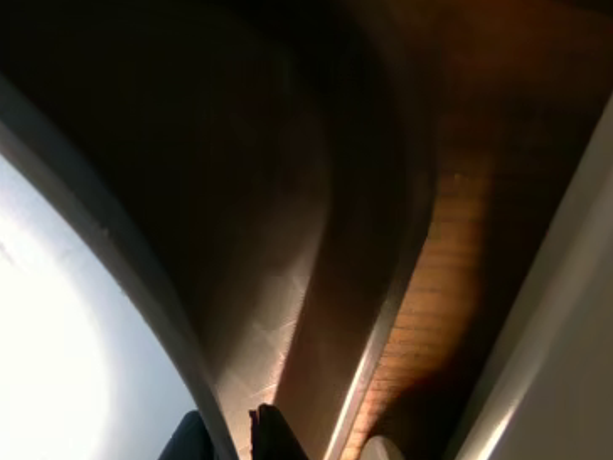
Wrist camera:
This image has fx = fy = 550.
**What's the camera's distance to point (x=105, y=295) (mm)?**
104 mm.

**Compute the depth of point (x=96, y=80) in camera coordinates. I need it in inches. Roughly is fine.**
4 in.

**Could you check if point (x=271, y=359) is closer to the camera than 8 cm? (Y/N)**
N.

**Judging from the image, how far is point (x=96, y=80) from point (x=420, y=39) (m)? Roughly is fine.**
0.06 m.

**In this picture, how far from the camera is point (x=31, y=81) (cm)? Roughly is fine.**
9 cm.

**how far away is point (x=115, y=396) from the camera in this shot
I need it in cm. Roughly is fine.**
11 cm.

